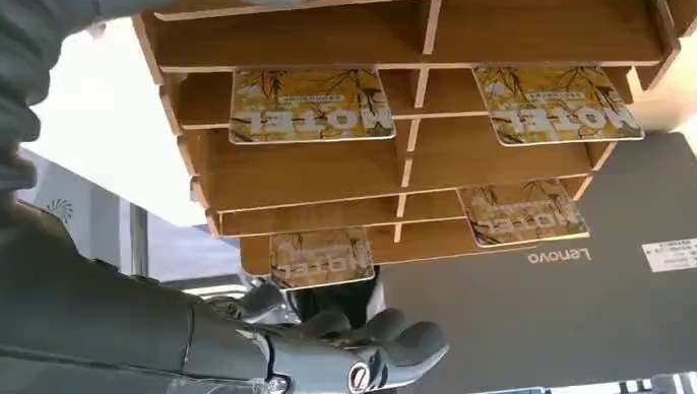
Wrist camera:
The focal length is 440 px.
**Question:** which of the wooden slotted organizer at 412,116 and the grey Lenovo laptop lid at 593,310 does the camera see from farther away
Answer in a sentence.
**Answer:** Of the wooden slotted organizer at 412,116 and the grey Lenovo laptop lid at 593,310, the one with the larger depth is the grey Lenovo laptop lid.

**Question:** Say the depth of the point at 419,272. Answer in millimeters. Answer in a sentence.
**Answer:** From where the picture was taken, the point at 419,272 is about 441 millimeters away.

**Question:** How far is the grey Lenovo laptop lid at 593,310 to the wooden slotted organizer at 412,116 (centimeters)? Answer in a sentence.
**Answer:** Going straight from the grey Lenovo laptop lid at 593,310 to the wooden slotted organizer at 412,116 covers 33.8 centimeters.

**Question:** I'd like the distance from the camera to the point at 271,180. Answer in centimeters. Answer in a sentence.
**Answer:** The distance from the camera to the point at 271,180 is 22.9 centimeters.

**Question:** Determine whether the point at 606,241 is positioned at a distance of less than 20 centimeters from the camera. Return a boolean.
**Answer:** false

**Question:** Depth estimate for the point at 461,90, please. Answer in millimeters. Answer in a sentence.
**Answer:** The point at 461,90 has a depth from the camera of 191 millimeters.

